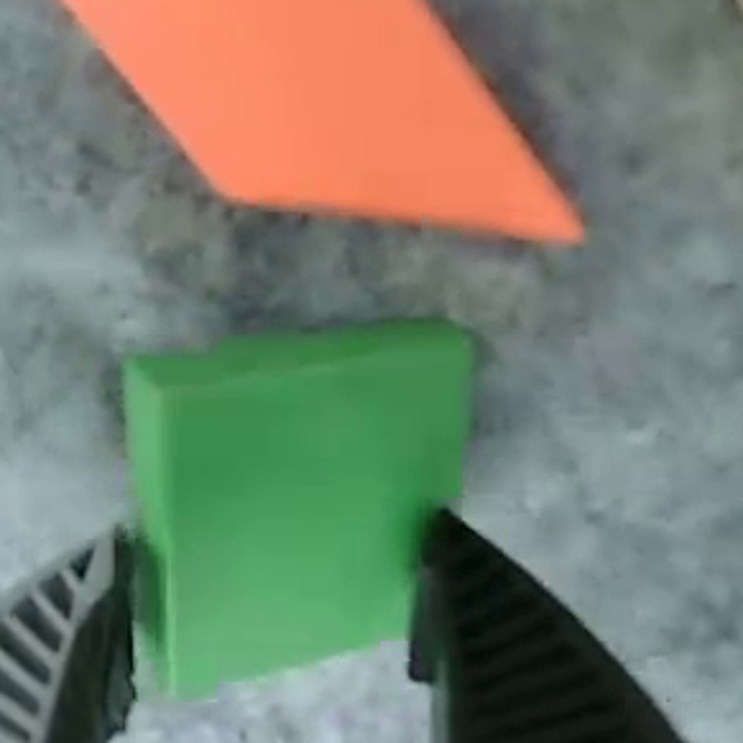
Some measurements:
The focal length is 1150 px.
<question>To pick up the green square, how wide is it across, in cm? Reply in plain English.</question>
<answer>It's about 3.3 centimetres across.</answer>
